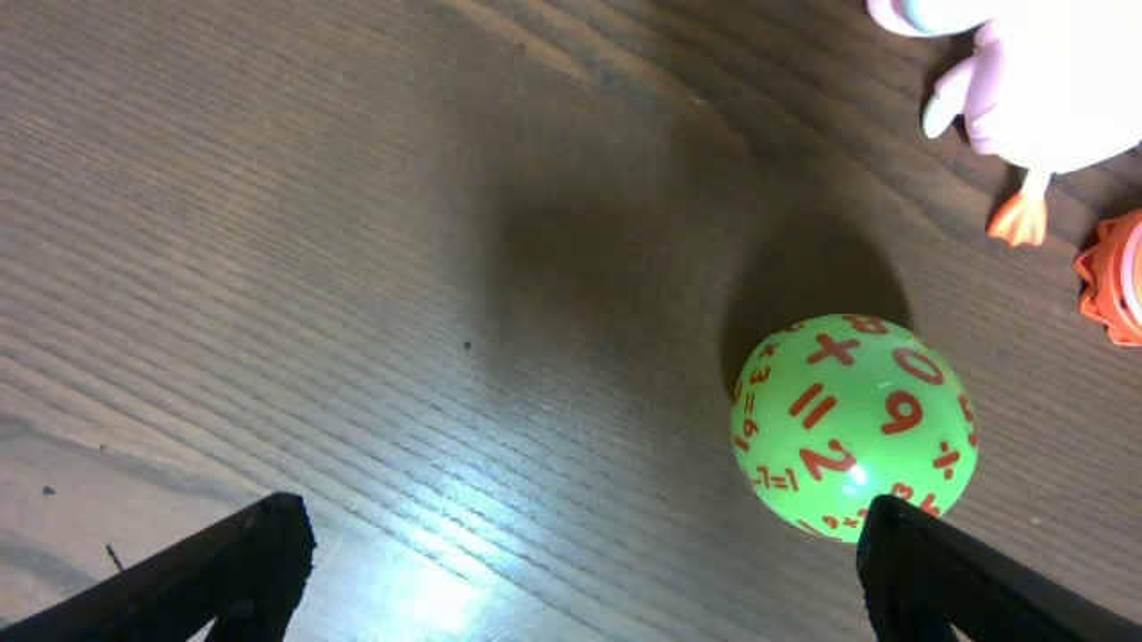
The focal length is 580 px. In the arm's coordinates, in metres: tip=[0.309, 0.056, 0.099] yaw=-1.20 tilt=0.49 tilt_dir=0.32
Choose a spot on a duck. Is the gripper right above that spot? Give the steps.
Duck: pixel (1044, 88)
Going straight down, the gripper lands at: (563, 426)
Error right in the picture: about 0.144 m
Error up in the picture: about 0.107 m
Picture right, in the arm's axes = (cos(yaw), sin(yaw)) = (cos(-1.20), sin(-1.20)) = (0.362, -0.932)
Picture up, in the arm's axes = (-sin(yaw), cos(yaw)) = (0.932, 0.362)
Move = error right * picture right + error up * picture up = 0.144 * (0.362, -0.932) + 0.107 * (0.932, 0.362) = (0.152, -0.095) m
Target = tip + move = (0.309, 0.056) + (0.152, -0.095) = (0.461, -0.039) m
Length of the move = sqrt(0.152^2 + (-0.095)^2) = 0.179 m
Lined up (within 0.02 m)? 0.179 >= 0.02, so no
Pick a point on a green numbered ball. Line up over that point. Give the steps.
Green numbered ball: pixel (853, 430)
Going straight down, the gripper lands at: (563, 426)
Error right in the picture: about 0.072 m
Error up in the picture: about 0.008 m
Picture right, in the arm's axes = (cos(yaw), sin(yaw)) = (cos(-1.20), sin(-1.20)) = (0.362, -0.932)
Picture up, in the arm's axes = (-sin(yaw), cos(yaw)) = (0.932, 0.362)
Move = error right * picture right + error up * picture up = 0.072 * (0.362, -0.932) + 0.008 * (0.932, 0.362) = (0.034, -0.064) m
Target = tip + move = (0.309, 0.056) + (0.034, -0.064) = (0.343, -0.008) m
Length of the move = sqrt(0.034^2 + (-0.064)^2) = 0.072 m
Lined up already (within 0.02 m)? 0.072 >= 0.02, so no
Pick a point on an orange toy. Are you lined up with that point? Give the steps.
Orange toy: pixel (1108, 266)
Going straight down, the gripper lands at: (563, 426)
Error right in the picture: about 0.184 m
Error up in the picture: about 0.057 m
Picture right, in the arm's axes = (cos(yaw), sin(yaw)) = (cos(-1.20), sin(-1.20)) = (0.362, -0.932)
Picture up, in the arm's axes = (-sin(yaw), cos(yaw)) = (0.932, 0.362)
Move = error right * picture right + error up * picture up = 0.184 * (0.362, -0.932) + 0.057 * (0.932, 0.362) = (0.120, -0.151) m
Target = tip + move = (0.309, 0.056) + (0.120, -0.151) = (0.429, -0.095) m
Length of the move = sqrt(0.120^2 + (-0.151)^2) = 0.193 m
Lined up (within 0.02 m)? 0.193 >= 0.02, so no
